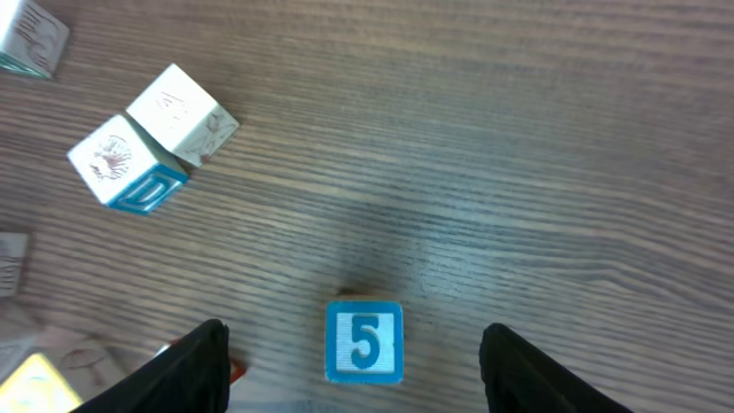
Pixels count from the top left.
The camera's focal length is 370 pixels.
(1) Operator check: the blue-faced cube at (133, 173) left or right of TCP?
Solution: Left.
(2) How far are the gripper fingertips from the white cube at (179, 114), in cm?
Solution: 13.1cm.
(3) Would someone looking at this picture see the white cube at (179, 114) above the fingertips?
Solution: Yes.
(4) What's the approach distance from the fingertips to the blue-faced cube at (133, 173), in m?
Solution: 0.079m.
